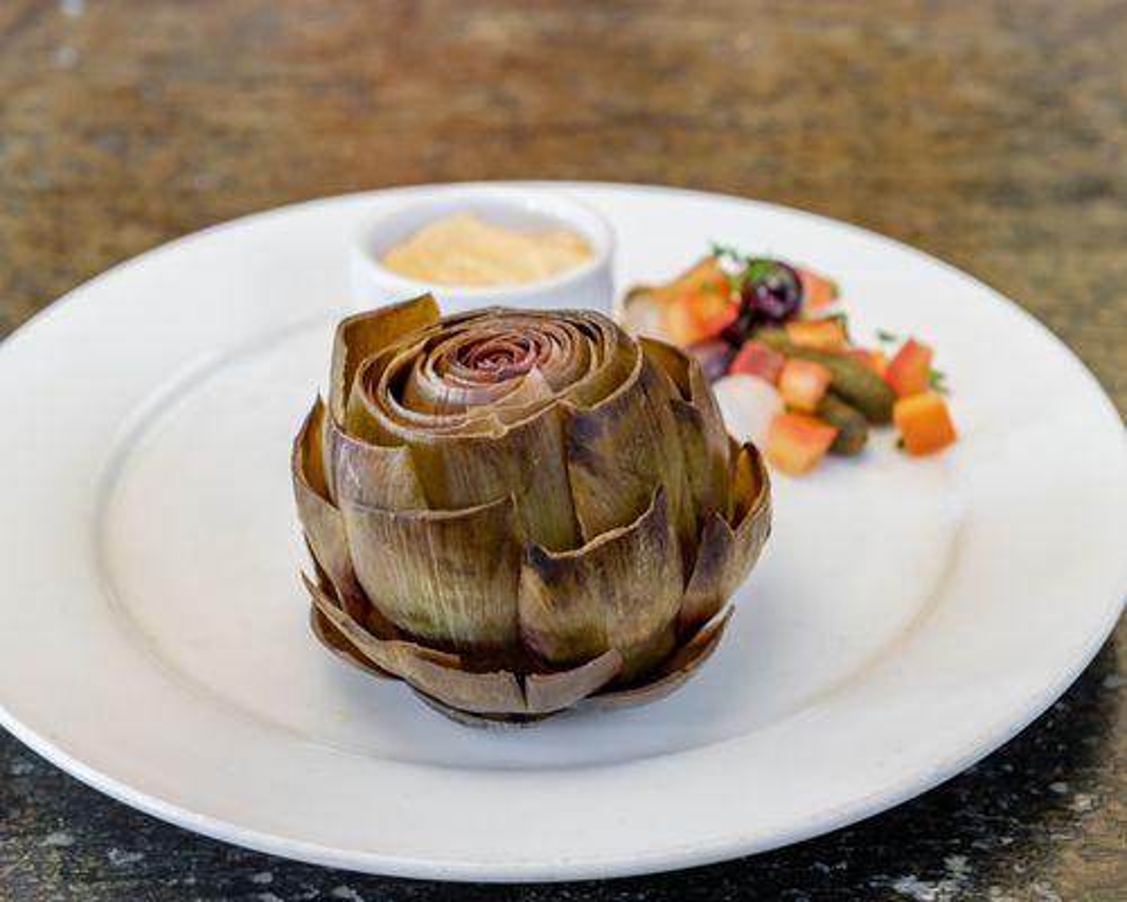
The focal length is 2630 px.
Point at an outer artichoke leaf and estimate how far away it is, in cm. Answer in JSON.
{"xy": [323, 513], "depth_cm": 54.9}
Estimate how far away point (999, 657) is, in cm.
56.1
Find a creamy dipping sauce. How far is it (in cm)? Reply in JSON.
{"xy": [485, 253], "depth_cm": 69.8}
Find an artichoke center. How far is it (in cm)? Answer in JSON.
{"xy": [501, 355], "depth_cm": 55.1}
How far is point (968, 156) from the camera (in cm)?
89.7
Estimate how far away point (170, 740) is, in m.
0.544
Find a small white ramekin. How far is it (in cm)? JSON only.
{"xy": [497, 213], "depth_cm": 73.2}
